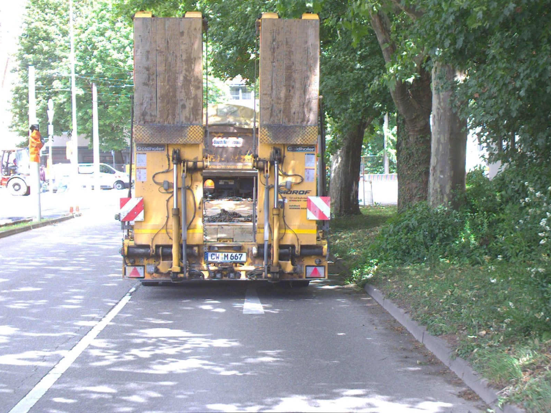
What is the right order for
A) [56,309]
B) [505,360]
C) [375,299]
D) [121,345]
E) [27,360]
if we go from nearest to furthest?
[505,360]
[27,360]
[121,345]
[56,309]
[375,299]

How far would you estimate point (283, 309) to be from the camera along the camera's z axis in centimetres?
1365

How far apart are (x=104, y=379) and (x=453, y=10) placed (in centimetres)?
396

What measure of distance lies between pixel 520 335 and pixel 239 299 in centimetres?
611

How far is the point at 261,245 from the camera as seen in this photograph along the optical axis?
14.2 metres

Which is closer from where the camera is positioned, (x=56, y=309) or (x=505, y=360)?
(x=505, y=360)

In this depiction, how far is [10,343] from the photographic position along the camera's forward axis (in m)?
10.6

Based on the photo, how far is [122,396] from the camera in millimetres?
8185

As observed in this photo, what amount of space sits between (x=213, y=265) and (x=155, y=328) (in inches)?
93.5

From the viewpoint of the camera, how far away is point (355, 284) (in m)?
16.7

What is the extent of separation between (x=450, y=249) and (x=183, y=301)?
4137 mm

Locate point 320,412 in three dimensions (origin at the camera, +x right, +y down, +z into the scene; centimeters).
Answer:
(29, 133, 768)

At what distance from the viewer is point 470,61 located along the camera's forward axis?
10.2 metres

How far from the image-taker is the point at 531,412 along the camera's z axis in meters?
6.87

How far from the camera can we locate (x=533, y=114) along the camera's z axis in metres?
10.2

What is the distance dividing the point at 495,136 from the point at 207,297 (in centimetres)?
565

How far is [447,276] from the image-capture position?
14875mm

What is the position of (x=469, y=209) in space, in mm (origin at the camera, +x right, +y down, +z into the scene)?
(2804, 49, 17123)

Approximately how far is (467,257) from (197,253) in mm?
4361

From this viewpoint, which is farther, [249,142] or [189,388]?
[249,142]

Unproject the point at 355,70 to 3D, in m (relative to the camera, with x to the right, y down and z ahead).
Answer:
(1.67, -2.84, 24.73)

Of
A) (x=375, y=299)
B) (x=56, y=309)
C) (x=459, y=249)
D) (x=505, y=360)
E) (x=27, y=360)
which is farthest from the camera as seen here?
(x=459, y=249)

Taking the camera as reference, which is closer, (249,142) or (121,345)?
(121,345)
